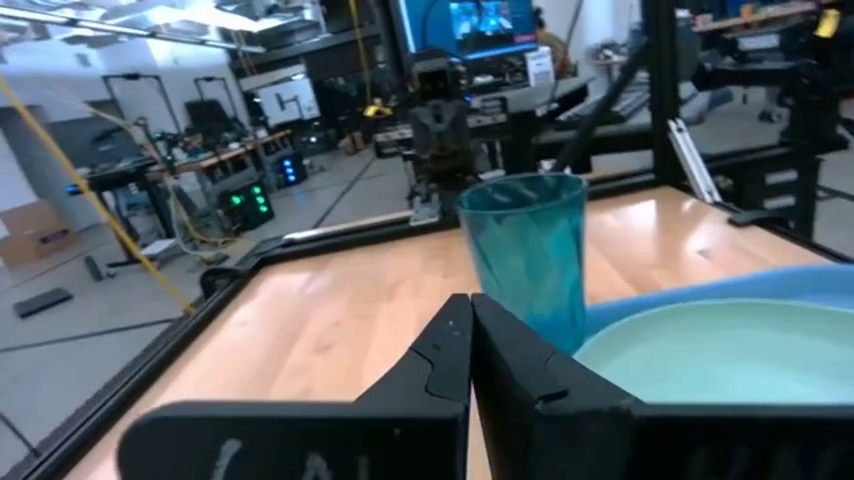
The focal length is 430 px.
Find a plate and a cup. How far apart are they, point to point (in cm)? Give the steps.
Plate: at (722, 351), depth ≈ 32.6 cm
Cup: at (526, 252), depth ≈ 28.1 cm
Gap across the image ≈ 17.7 cm
Depth gap = 32.6 - 28.1 = 4.5 cm
Total distance = sqrt(gap across the image^2 + depth gap^2) = sqrt(17.7^2 + 4.5^2) = 18.3 cm
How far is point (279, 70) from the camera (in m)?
5.477
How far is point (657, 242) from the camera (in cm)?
53.8
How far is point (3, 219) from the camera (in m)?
5.061
